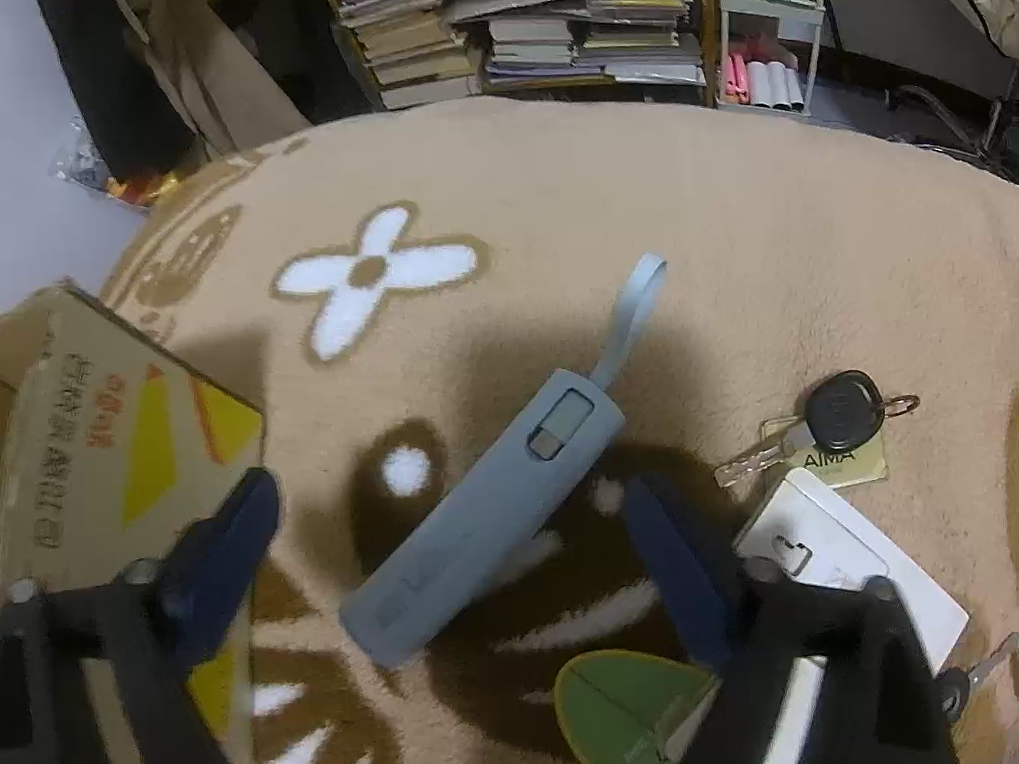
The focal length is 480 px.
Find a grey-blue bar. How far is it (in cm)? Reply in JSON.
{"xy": [485, 517], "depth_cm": 12.9}
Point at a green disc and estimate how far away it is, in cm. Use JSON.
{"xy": [624, 718], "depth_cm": 10.3}
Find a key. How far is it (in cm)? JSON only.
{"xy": [839, 421], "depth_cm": 11.7}
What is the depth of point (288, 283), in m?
0.236
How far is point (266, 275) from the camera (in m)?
0.246
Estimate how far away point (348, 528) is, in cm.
16.0
